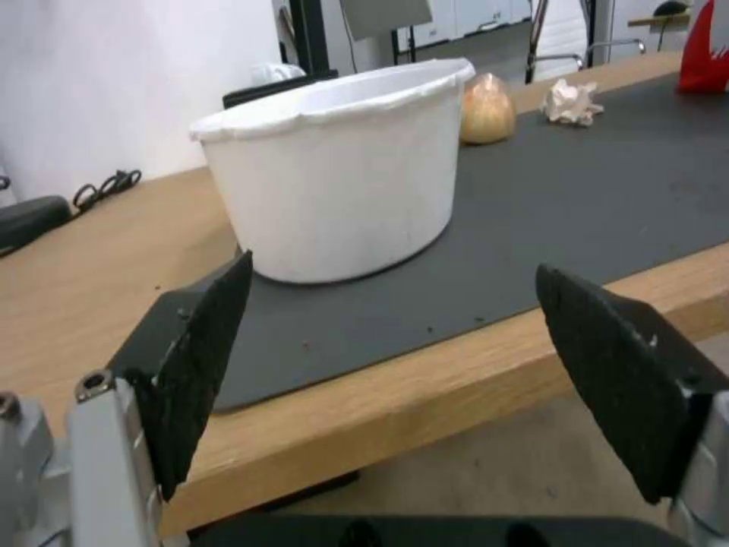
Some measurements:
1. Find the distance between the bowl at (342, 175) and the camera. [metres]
About 0.220 m.
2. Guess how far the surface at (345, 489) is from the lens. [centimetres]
111.6 cm or so.
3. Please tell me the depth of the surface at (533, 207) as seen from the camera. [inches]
About 12.0 in from the camera.
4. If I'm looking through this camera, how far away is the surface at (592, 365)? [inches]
It's about 3.7 in away.
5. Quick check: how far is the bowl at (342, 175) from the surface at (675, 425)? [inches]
Close to 7.0 in.
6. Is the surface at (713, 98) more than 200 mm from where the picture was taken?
yes
